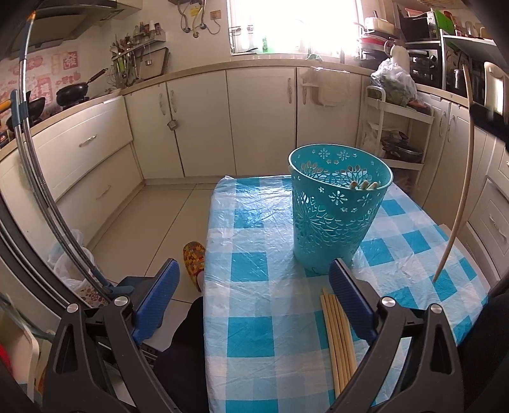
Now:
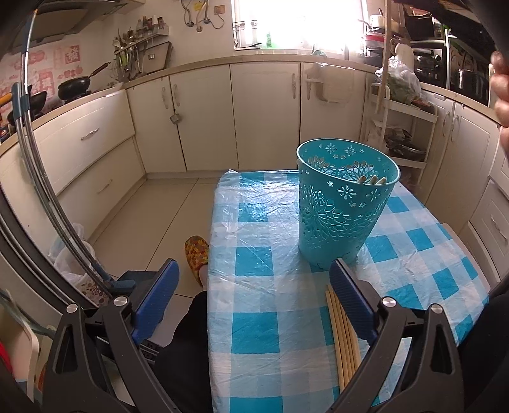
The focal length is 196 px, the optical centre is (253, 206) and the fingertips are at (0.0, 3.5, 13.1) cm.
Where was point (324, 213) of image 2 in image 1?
[316, 218]
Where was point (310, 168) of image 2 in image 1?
[301, 175]
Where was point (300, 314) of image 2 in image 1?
[296, 319]
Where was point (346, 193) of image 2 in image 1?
[338, 199]
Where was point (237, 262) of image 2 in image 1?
[233, 267]
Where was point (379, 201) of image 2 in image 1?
[371, 206]
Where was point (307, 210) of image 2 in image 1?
[300, 215]
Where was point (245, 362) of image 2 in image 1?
[241, 366]
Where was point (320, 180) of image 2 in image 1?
[311, 186]
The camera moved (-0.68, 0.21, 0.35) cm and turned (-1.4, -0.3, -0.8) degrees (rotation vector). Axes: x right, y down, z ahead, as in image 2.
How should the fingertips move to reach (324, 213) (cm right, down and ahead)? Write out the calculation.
Same point in image 1: (316, 218)
Lens distortion: small
Corrected for the turn = (316, 218) rotated by (1.4, 0.3, 0.8) degrees = (317, 214)
Shift in x = 317 - 324 = -7 px, too small to triangulate
Estimated depth ≈ 20.6 cm
Right of the camera ≈ 7.8 cm
Down from the camera ≈ 0.7 cm
From the fingertips = (right, down, depth) - fingertips = (7.8, 0.7, 20.6) - (0.0, 3.5, 13.1) = (7.8, -2.8, 7.5) cm
If I closed now, would that point be between the fingertips? no
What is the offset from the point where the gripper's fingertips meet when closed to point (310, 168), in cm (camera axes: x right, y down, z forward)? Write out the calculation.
Same point in image 1: (301, 175)
Lens distortion: small
Corrected for the turn = (301, 175) rotated by (1.4, 0.3, 0.8) degrees = (303, 171)
Shift in x = 303 - 310 = -7 px, too small to triangulate
Estimated depth ≈ 18.8 cm
Right of the camera ≈ 5.7 cm
Down from the camera ≈ -3.8 cm
From the fingertips = (right, down, depth) - fingertips = (5.7, -3.8, 18.8) - (0.0, 3.5, 13.1) = (5.7, -7.3, 5.7) cm
If I closed now, would that point be between the fingertips? no
